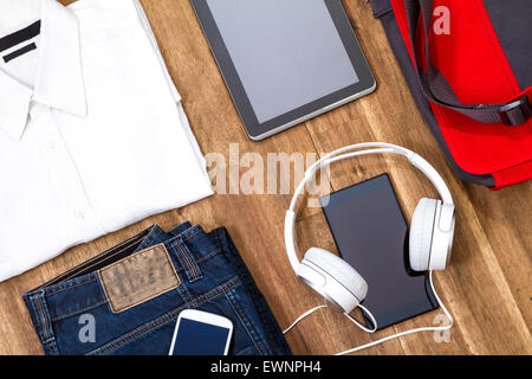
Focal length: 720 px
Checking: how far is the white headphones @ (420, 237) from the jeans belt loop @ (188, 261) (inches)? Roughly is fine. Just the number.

11

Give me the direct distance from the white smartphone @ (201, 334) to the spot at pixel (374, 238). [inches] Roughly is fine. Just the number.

10

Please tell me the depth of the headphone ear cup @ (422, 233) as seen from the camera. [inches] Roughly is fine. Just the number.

32

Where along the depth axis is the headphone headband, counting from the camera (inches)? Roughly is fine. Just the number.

34

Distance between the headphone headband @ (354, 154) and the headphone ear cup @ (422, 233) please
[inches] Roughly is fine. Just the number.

5

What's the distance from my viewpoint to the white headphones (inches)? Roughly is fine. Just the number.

32

